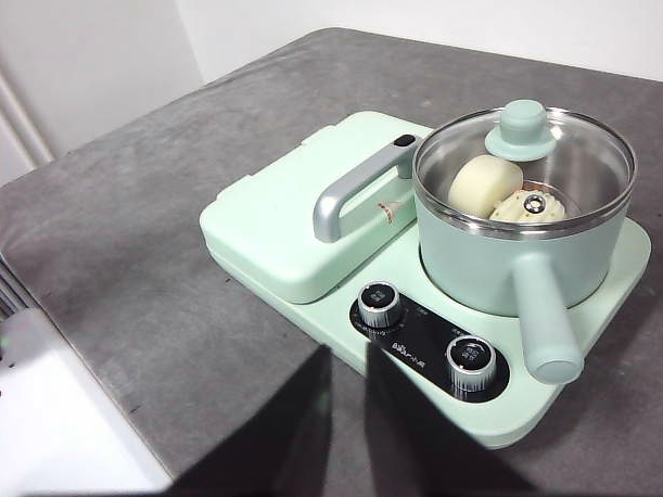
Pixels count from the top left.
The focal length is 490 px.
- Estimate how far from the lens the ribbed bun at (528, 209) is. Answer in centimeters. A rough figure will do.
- 35 cm
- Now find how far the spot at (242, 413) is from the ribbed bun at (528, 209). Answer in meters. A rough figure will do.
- 0.28 m
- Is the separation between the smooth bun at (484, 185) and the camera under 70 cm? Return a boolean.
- true
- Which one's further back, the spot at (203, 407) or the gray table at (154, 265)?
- the gray table at (154, 265)
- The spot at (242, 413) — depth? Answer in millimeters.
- 413 mm
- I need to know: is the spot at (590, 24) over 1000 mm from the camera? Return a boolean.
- false
